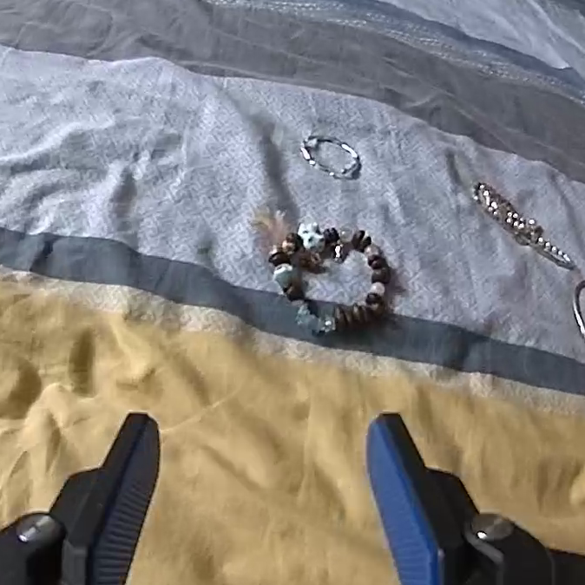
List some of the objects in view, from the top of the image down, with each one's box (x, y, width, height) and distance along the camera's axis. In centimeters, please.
1. silver hair clip: [472, 182, 103, 88]; 34.3 cm
2. brown beaded bracelet: [268, 222, 123, 113]; 28.6 cm

